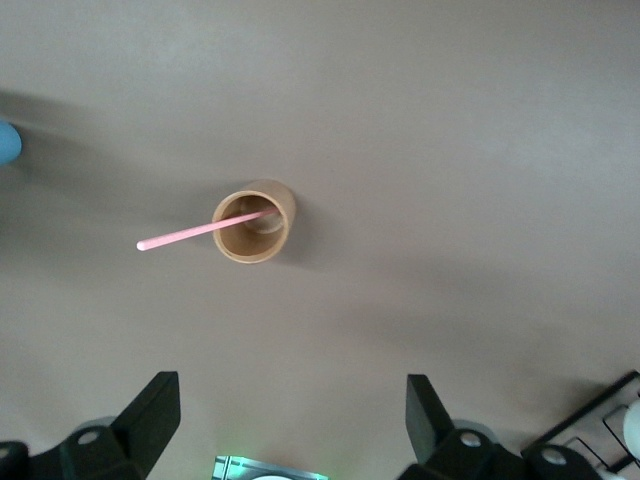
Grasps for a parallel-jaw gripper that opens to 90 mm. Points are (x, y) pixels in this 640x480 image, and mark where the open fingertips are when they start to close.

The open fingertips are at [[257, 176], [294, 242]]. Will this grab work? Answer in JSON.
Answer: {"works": true}

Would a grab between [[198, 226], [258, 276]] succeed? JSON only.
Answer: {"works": false, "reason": "finger_hits_object"}

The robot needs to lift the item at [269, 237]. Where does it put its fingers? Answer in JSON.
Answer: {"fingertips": [[223, 190], [253, 267]]}

